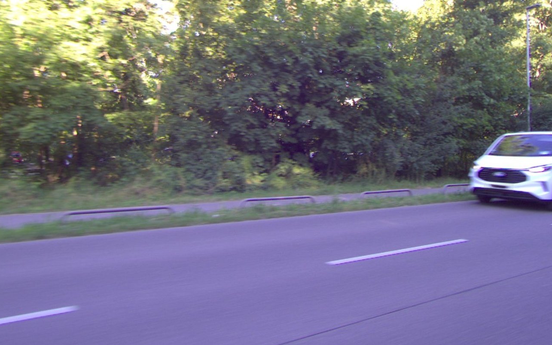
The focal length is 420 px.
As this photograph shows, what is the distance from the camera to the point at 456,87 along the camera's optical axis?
715 inches

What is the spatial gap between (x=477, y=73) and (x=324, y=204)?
1483 centimetres

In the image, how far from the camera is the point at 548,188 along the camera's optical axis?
11173 mm

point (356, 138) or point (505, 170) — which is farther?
point (356, 138)

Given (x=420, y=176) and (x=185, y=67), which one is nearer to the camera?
(x=185, y=67)

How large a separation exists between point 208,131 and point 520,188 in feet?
31.9

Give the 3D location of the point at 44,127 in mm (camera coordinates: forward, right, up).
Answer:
(10930, -6268, 1151)

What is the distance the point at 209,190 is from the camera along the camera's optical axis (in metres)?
13.5

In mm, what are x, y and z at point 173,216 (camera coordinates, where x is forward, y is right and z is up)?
(7768, -1912, -787)

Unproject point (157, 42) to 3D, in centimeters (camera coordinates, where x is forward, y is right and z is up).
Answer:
(1093, -318, 335)

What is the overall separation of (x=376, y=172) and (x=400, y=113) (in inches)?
128

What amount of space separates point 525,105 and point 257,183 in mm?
15904

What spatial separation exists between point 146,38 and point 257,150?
5914 millimetres

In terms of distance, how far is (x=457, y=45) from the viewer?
63.7 ft

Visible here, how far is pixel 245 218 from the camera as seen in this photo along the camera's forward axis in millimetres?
8117

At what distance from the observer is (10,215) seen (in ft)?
27.1

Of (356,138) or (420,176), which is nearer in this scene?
(356,138)

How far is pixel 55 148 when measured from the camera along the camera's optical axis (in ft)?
57.6

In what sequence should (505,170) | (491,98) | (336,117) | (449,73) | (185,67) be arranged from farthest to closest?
(491,98) → (449,73) → (336,117) → (185,67) → (505,170)

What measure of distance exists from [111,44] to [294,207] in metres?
9.33

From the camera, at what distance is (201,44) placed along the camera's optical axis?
14.3 m

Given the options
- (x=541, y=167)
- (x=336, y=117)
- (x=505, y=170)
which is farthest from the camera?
(x=336, y=117)

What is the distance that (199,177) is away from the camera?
44.4 feet
